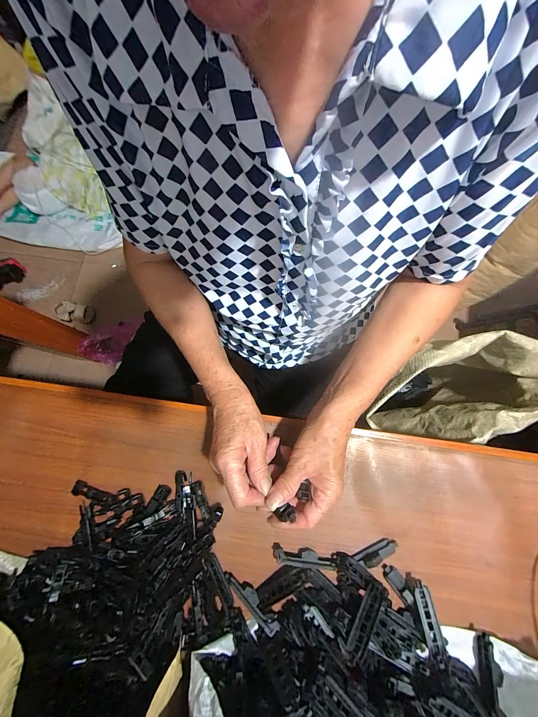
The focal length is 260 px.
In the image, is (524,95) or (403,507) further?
(403,507)

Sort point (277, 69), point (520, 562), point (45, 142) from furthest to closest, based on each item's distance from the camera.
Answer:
point (45, 142), point (520, 562), point (277, 69)

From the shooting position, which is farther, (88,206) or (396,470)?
(88,206)

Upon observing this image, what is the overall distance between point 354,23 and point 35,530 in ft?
1.766

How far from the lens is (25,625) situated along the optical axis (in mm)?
267

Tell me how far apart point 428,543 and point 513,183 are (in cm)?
38.6

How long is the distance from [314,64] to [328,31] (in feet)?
0.041

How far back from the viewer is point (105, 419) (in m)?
0.356

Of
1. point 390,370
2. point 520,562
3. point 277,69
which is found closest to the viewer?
point 277,69

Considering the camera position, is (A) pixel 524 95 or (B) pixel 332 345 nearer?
(A) pixel 524 95

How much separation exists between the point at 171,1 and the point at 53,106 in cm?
154.9

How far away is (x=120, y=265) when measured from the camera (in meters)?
1.078

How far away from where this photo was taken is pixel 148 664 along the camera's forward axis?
0.265 meters

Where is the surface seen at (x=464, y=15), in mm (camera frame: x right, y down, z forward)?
(78, -137, 106)

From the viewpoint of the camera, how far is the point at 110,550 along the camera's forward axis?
306 millimetres

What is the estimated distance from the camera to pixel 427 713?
0.258 meters

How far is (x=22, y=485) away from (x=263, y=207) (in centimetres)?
44.0

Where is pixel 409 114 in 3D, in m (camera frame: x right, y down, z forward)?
(0.081, -0.142, 0.154)

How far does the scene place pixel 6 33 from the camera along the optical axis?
109.8 centimetres

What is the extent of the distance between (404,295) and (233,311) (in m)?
0.211

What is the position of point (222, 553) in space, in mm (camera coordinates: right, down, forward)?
(-57, 240, 326)

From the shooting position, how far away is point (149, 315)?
0.539 metres

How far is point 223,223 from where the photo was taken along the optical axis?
24.2 centimetres
